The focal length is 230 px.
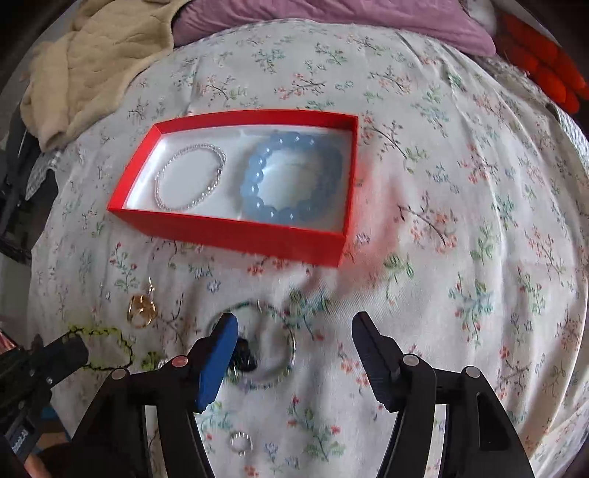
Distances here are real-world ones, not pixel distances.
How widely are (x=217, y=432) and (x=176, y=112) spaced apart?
0.369m

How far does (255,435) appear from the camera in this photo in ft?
0.403

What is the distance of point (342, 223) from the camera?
12.0 cm

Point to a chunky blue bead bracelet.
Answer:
(291, 177)

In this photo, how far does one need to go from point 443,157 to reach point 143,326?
312mm

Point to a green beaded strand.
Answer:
(107, 342)

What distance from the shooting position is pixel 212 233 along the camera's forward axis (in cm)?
13.5

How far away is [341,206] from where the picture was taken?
0.124 m

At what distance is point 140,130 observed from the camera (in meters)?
0.237

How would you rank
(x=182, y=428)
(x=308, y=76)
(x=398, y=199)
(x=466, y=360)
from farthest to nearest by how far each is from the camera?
1. (x=308, y=76)
2. (x=398, y=199)
3. (x=466, y=360)
4. (x=182, y=428)

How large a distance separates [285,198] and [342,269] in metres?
0.061

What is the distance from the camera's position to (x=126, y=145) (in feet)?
0.745

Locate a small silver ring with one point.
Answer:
(241, 443)

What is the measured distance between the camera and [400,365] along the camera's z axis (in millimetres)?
70

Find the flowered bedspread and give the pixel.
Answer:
[479,184]

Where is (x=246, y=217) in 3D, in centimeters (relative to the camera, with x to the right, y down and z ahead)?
(-3.0, -2.5, 13.3)

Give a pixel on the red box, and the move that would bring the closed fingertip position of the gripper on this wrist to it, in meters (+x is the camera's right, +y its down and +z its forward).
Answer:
(236,235), offset (-0.036, -0.050, 0.001)

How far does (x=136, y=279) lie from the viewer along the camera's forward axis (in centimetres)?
17.0

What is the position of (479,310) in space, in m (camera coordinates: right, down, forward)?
(0.138, 0.039, 0.126)

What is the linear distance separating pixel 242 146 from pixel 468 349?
225mm

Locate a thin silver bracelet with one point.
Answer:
(190, 177)

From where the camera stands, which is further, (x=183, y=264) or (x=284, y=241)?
(x=183, y=264)

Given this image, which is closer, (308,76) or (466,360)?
(466,360)
